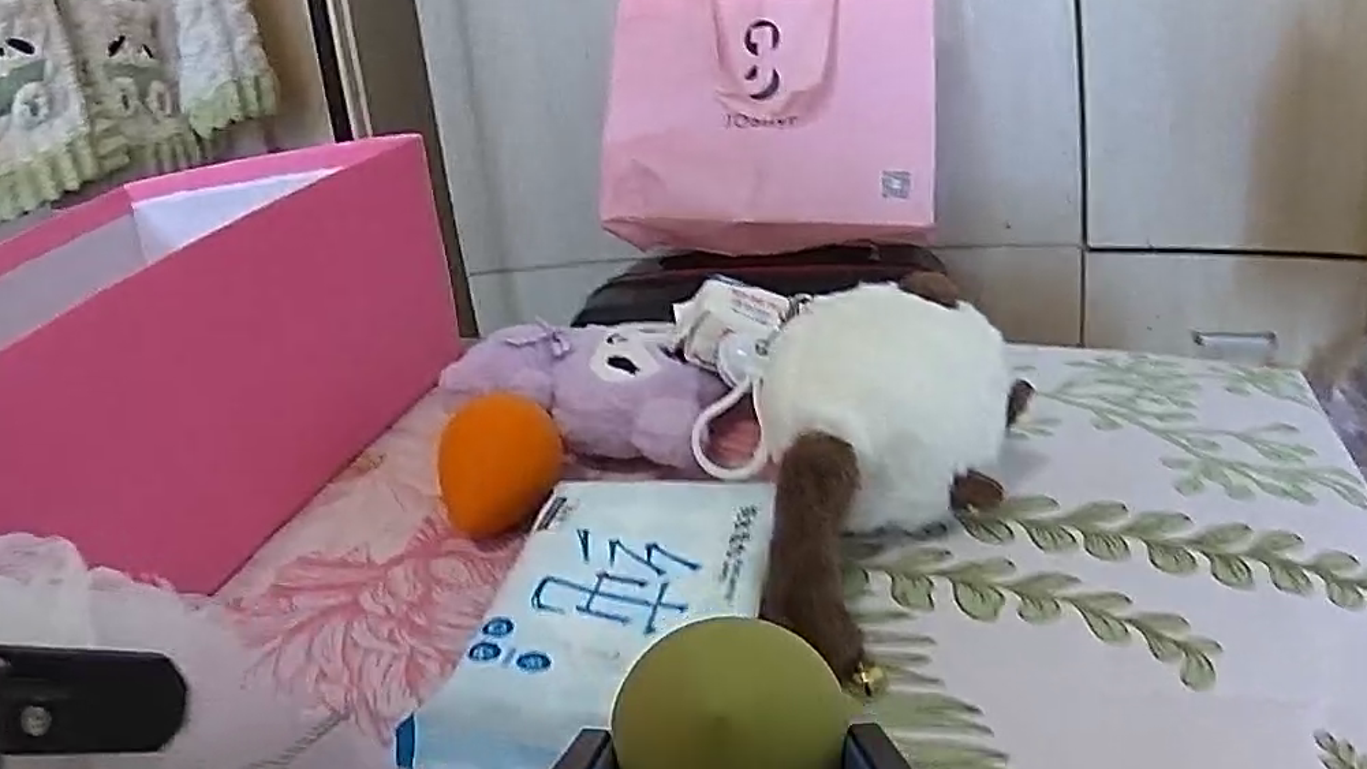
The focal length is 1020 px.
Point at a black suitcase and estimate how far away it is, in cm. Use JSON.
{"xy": [623, 298], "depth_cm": 94.4}
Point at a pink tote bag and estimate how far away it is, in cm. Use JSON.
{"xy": [774, 107], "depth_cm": 87.3}
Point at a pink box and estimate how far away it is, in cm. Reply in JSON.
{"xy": [145, 379], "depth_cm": 27.1}
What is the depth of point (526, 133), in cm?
105.2
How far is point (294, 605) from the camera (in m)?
0.301
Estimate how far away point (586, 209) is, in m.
1.090
